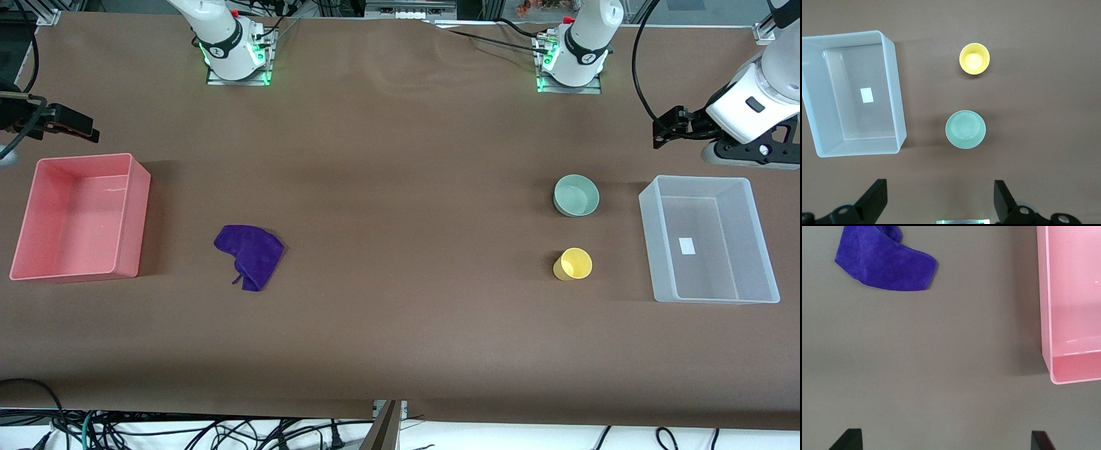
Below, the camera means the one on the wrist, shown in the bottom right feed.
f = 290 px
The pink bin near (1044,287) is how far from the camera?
Approx. 20.4 in
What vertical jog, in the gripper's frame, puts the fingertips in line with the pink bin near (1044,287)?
Up 3.9 in
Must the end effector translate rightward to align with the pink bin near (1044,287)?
Yes
